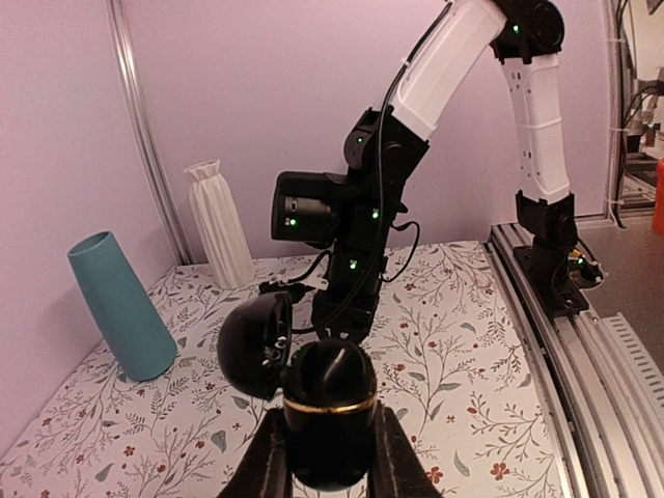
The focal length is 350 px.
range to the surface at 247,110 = 679mm
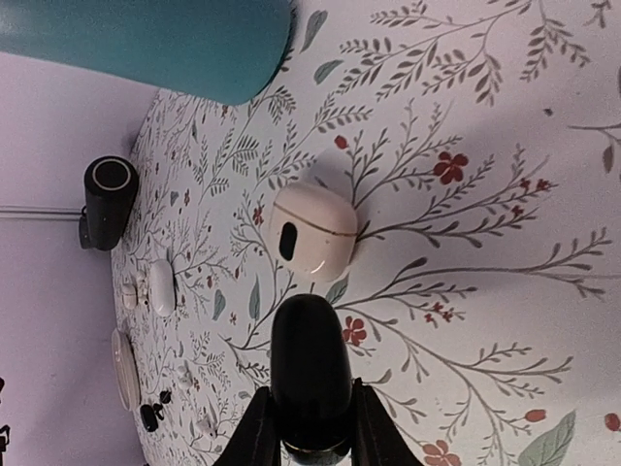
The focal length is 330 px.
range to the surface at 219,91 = 209mm
